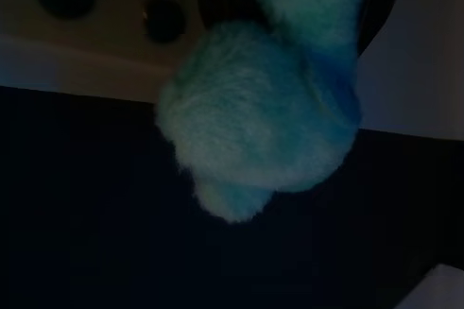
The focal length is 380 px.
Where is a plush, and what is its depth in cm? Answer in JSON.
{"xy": [258, 115], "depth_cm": 7.0}
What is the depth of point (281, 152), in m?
0.07
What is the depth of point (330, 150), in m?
0.08
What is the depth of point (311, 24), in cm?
7.1
